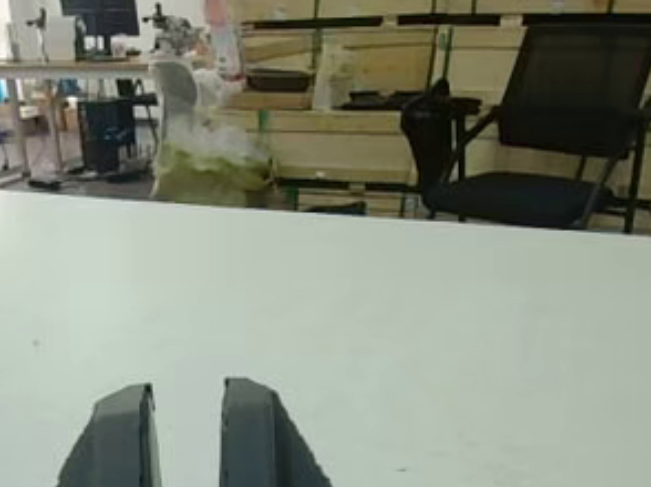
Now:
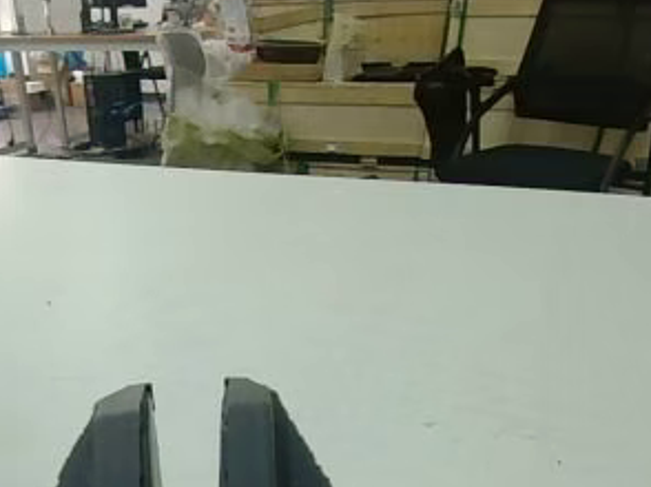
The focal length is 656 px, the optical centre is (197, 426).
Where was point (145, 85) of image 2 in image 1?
[137, 111]
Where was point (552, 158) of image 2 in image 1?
[537, 185]
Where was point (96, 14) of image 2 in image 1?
[89, 42]
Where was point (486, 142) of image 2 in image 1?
[471, 170]
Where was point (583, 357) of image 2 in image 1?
[559, 399]
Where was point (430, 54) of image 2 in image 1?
[416, 83]
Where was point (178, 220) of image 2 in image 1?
[166, 255]
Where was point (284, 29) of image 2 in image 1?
[274, 59]
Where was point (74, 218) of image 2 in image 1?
[64, 253]
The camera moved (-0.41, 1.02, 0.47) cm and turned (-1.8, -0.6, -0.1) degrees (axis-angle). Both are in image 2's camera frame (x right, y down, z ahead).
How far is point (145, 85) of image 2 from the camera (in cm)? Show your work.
In image 1: (137, 111)
Lens distortion: small
Corrected for the turn = (137, 111) rotated by (1.8, 0.6, 0.1) degrees = (144, 85)
Disparity in x = 144 - 145 = -1 px, too small to triangulate
Depth ≈ 444.4 cm
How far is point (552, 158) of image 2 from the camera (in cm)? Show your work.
In image 1: (537, 185)
Lens distortion: small
Corrected for the turn = (537, 185) rotated by (1.8, 0.6, 0.1) degrees = (550, 161)
Disparity in y = 161 - 158 = 3 px, too small to triangulate
Depth ≈ 205.1 cm
